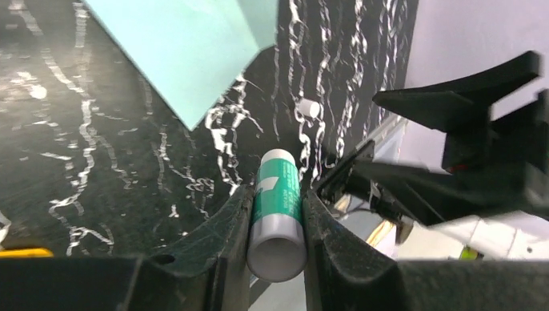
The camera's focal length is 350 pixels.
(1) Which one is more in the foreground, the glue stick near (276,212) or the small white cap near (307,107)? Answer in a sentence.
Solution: Between the glue stick near (276,212) and the small white cap near (307,107), the one closer to the camera is the glue stick.
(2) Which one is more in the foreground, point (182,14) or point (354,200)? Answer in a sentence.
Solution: Between point (182,14) and point (354,200), the one closer to the camera is point (182,14).
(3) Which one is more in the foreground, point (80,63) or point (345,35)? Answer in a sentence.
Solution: Between point (80,63) and point (345,35), the one closer to the camera is point (80,63).
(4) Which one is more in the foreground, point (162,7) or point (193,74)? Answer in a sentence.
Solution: Between point (162,7) and point (193,74), the one closer to the camera is point (162,7).
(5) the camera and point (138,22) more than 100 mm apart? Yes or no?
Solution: Yes
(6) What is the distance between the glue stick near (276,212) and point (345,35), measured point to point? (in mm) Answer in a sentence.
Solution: Taking depth into account, the glue stick near (276,212) and point (345,35) are 419 mm apart.
